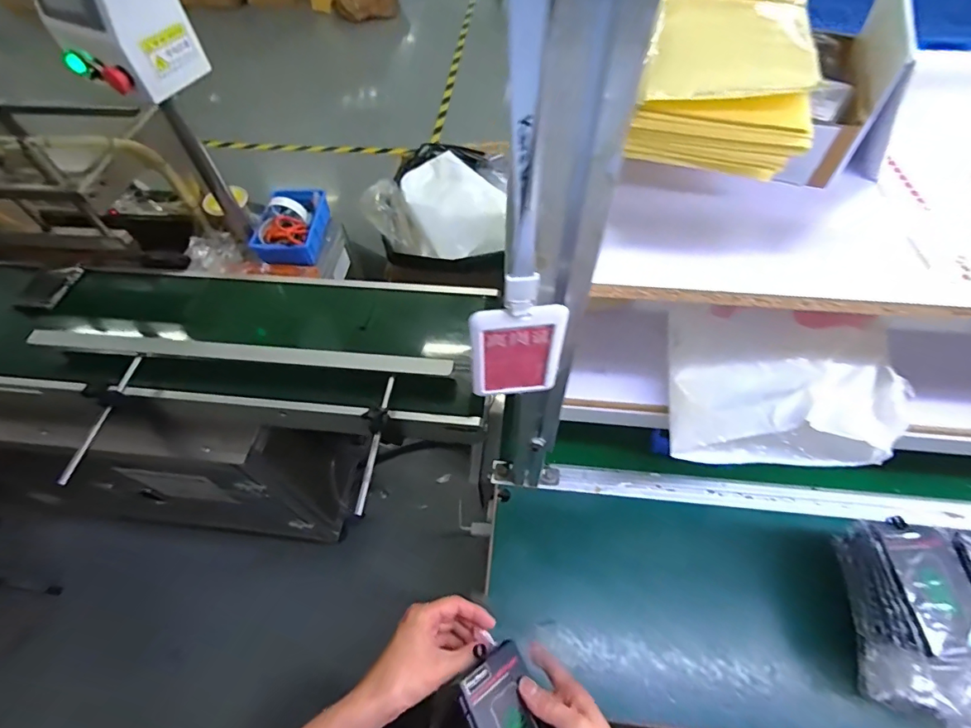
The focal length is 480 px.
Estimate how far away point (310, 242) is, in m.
1.078
